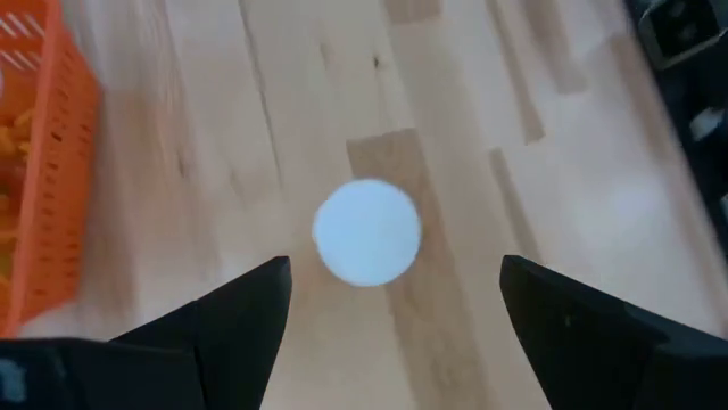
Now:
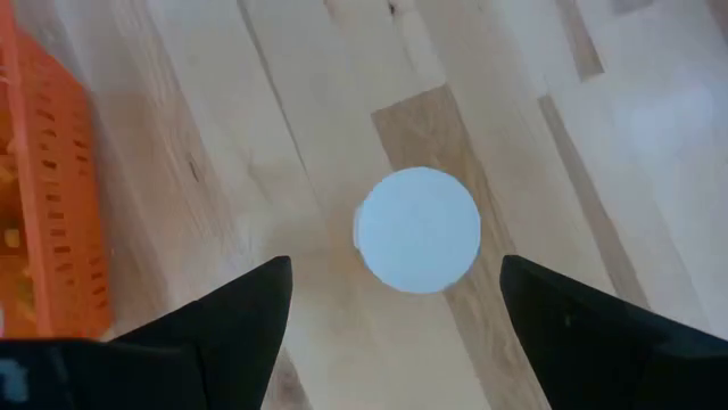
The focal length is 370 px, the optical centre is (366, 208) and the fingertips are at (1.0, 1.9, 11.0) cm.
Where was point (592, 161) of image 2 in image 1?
[531, 209]
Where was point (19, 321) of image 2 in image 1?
out of view
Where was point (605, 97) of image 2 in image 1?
[547, 159]
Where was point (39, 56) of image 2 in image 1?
[69, 47]
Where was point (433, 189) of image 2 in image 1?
[384, 199]
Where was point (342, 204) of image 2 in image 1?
[309, 213]
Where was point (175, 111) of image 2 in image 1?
[176, 112]
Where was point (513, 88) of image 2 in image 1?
[469, 139]
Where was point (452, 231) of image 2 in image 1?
[395, 235]
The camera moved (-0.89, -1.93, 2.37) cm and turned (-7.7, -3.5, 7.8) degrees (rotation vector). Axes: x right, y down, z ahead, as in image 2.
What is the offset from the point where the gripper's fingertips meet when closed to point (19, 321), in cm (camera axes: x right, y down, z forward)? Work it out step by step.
In image 1: out of view, so can't triangulate
Depth by eye ≈ 17.9 cm
Right of the camera ≈ -17.0 cm
Down from the camera ≈ 5.5 cm
Offset = (right, down, depth) - fingertips = (-17.0, 5.5, 17.9) - (1.0, 1.9, 11.0) = (-18.0, 3.6, 6.9) cm
If I closed now, would that point be between the fingertips? no
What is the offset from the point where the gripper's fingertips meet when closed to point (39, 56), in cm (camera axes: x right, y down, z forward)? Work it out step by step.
In image 1: (69, 47)
Lens distortion: small
With the camera's turn undone = (69, 47) rotated by (7.7, 3.5, -7.8) degrees = (66, 36)
Parallax in x = 66 - 39 = 27 px
Pixels from centre = 66 - 366 = -300 px
Depth = (focal length * move right - pixels from centre * move ahead) / parallax = (370 * (-0.89) - (-300) * 2.37) / 27 = (-329.3 - (-711)) / 27 = 381.7 / 27 = 14.1 cm
Right of the camera ≈ -12.7 cm
Down from the camera ≈ -5.9 cm
Offset = (right, down, depth) - fingertips = (-12.7, -5.9, 14.1) - (1.0, 1.9, 11.0) = (-13.7, -7.8, 3.1) cm
If I closed now, would that point be between the fingertips? no
